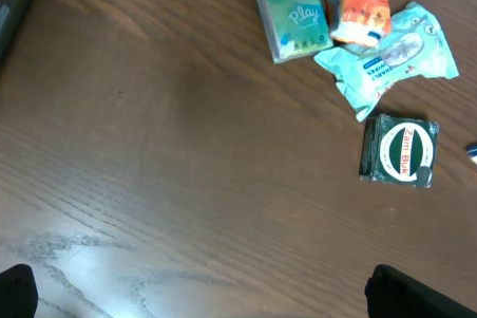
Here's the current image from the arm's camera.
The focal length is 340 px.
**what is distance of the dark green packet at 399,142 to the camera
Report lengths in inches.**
12.7in

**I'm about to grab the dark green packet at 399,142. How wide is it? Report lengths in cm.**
6.6cm

